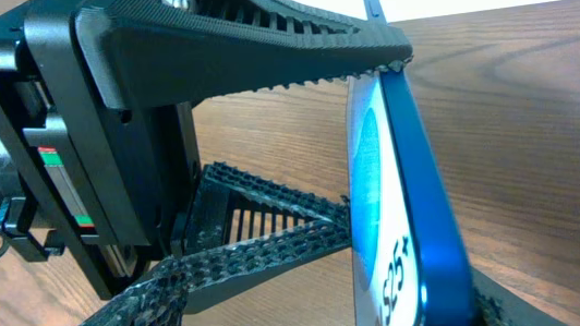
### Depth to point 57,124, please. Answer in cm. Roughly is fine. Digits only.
7

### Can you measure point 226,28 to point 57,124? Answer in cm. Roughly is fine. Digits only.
4

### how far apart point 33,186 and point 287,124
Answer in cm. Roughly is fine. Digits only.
41

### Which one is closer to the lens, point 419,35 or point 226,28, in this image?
point 226,28

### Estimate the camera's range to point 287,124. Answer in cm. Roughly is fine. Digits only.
49

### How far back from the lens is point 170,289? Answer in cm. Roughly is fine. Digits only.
9

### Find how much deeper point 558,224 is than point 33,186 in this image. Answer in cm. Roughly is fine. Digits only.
19

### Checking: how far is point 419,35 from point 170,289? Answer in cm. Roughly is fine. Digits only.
47

